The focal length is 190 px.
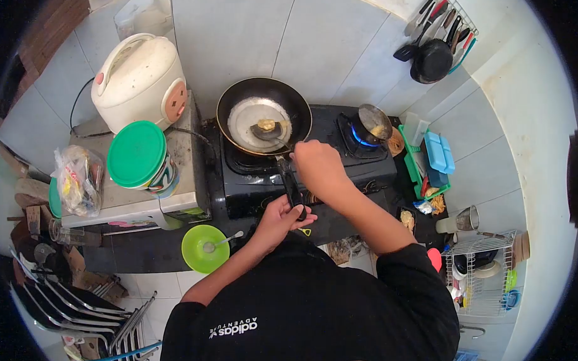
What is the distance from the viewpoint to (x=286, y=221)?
1.236 feet

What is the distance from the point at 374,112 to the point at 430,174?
482 millimetres

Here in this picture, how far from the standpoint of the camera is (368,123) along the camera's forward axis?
0.692 m

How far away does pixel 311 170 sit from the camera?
1.050 feet

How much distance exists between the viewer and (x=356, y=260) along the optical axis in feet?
4.743

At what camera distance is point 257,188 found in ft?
1.885

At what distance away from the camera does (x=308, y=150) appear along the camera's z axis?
33.0cm

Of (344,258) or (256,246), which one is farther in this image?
(344,258)

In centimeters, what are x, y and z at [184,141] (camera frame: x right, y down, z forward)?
(-24.6, -9.3, 40.4)

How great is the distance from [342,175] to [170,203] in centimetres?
35.0

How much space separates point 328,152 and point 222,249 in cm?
46.8

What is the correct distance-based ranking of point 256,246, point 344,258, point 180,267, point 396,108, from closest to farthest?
point 256,246 → point 180,267 → point 396,108 → point 344,258

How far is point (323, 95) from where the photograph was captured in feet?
2.532

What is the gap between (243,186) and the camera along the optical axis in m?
0.570

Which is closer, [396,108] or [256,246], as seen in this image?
[256,246]

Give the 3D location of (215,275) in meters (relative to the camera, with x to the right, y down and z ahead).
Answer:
(-0.154, 0.201, 0.352)

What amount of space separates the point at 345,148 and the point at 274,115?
29.2cm

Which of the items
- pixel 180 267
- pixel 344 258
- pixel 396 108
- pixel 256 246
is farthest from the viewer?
pixel 344 258

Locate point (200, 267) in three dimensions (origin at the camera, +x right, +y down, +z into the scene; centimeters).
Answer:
(-29.8, 29.5, 55.6)

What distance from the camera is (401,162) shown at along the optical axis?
94.9cm

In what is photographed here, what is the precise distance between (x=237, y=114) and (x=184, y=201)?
1.150ft

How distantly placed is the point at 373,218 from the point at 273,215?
195 mm
